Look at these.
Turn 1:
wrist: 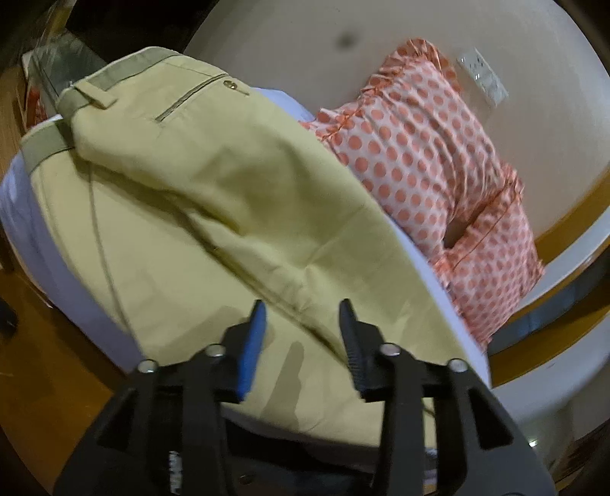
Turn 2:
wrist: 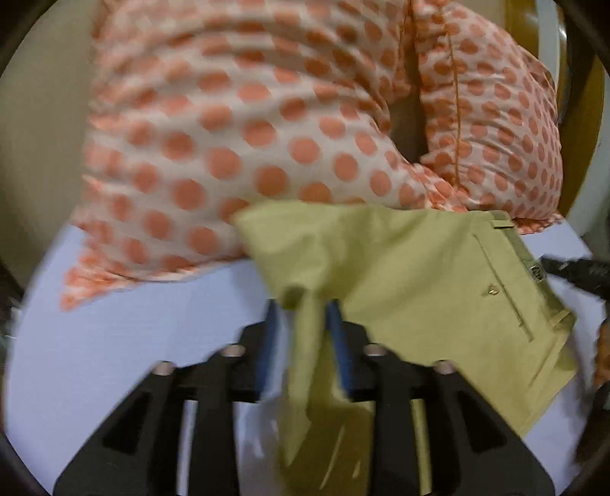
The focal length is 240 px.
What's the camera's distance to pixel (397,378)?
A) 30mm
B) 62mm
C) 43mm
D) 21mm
B
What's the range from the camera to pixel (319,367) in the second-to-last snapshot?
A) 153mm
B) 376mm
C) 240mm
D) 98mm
A
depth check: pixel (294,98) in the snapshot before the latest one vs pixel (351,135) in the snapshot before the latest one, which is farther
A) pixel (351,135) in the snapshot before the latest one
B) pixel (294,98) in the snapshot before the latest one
B
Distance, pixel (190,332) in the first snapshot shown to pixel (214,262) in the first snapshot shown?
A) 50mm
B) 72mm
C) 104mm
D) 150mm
A
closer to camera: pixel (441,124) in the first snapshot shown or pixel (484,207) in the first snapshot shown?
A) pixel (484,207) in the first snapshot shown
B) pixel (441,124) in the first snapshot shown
B
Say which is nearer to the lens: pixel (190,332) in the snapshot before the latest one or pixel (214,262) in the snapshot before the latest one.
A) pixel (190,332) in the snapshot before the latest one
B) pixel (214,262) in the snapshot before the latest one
A
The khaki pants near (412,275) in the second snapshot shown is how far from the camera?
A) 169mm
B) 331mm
A
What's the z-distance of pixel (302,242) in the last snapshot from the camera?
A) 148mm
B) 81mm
A
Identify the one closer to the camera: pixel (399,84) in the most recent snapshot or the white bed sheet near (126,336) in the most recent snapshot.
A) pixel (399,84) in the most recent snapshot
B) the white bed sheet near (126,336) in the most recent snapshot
B
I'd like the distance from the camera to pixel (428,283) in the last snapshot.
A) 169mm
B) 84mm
A
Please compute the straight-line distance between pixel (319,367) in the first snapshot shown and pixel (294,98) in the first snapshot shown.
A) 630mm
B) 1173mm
A
